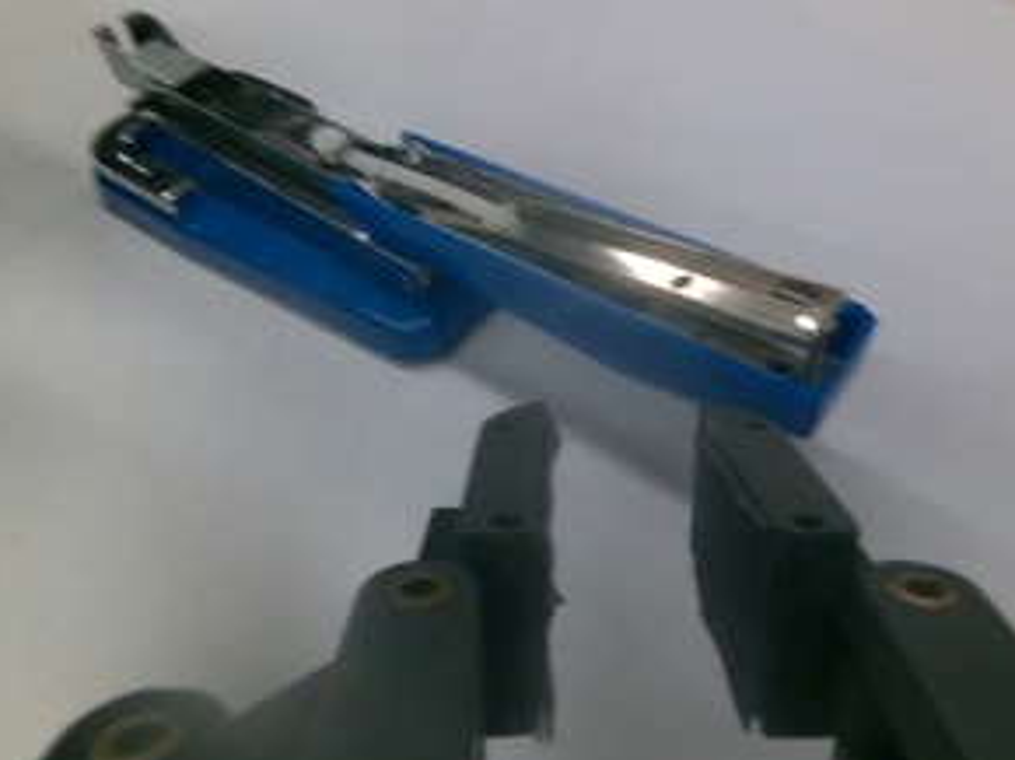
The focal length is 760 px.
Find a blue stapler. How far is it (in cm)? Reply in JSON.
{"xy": [400, 236], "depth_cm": 16.4}
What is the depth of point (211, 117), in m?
0.191
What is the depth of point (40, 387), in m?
0.181
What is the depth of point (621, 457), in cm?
15.6
